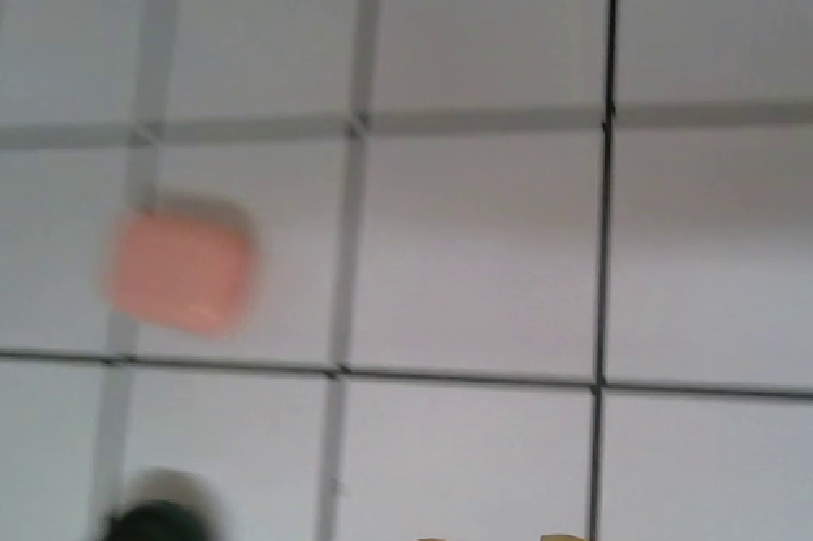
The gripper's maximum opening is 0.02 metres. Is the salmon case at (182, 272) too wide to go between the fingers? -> yep
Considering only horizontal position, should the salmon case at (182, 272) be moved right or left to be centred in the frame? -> right
